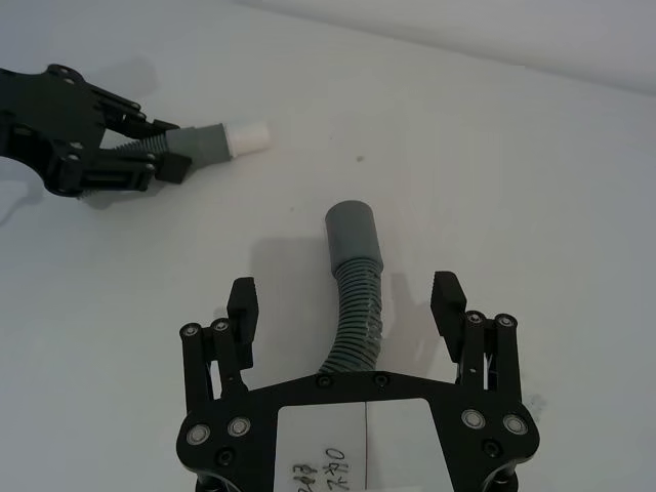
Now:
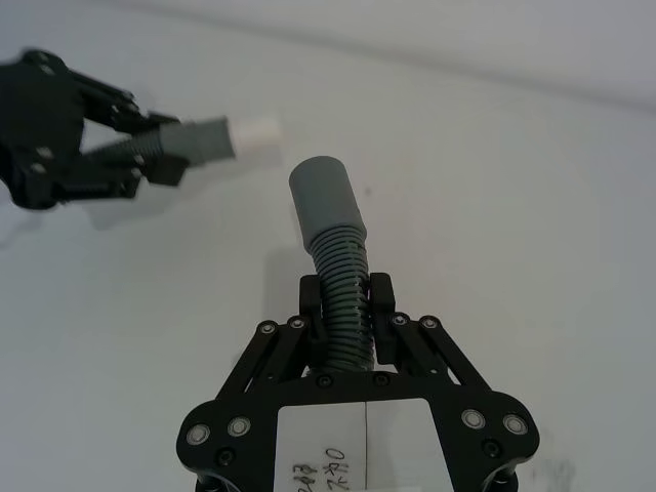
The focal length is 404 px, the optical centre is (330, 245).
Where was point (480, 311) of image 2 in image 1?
hidden
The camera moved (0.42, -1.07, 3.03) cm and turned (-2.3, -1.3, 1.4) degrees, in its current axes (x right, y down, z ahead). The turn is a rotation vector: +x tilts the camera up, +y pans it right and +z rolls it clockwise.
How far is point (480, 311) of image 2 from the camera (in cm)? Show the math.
Match in image 1: hidden, so can't triangulate
Depth by eye ≈ 20.6 cm
